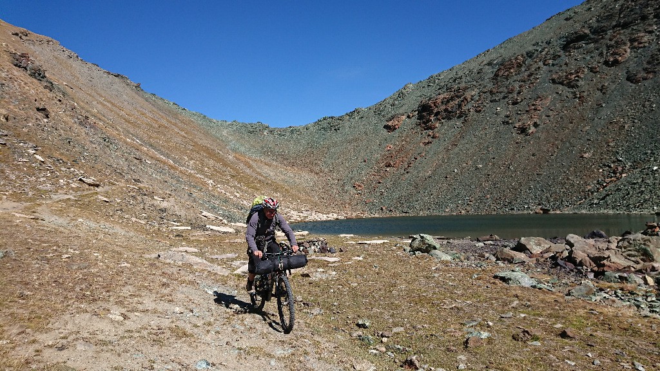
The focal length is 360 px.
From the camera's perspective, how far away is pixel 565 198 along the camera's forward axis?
2290 inches

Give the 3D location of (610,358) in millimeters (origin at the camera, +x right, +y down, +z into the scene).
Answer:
(6128, 3778, 7754)

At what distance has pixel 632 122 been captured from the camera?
202ft

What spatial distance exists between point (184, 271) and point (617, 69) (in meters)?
92.0

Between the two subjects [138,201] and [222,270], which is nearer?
[222,270]

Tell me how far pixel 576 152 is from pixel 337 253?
62.2m

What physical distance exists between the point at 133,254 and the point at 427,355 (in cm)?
1201

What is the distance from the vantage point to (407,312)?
10.9m

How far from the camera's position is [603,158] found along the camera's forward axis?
5953cm

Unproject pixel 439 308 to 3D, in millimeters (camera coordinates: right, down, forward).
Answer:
(3477, 3908, 11305)

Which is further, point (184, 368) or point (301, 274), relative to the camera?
point (301, 274)

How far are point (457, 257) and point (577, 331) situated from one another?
36.8ft

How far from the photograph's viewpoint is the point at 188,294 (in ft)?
33.7

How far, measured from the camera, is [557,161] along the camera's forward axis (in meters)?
65.4

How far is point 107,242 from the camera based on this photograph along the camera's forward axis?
15391 mm

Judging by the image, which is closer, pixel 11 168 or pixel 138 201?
pixel 11 168

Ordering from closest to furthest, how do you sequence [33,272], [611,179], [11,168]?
1. [33,272]
2. [11,168]
3. [611,179]

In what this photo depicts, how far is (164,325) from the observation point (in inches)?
298

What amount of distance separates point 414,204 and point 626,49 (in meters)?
54.7

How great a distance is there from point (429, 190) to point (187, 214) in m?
58.9

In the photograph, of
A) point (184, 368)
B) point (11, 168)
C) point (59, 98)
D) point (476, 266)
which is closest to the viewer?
point (184, 368)

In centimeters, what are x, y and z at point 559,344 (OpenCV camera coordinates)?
(548, 379, 848)

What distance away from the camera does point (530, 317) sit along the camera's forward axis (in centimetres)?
1039
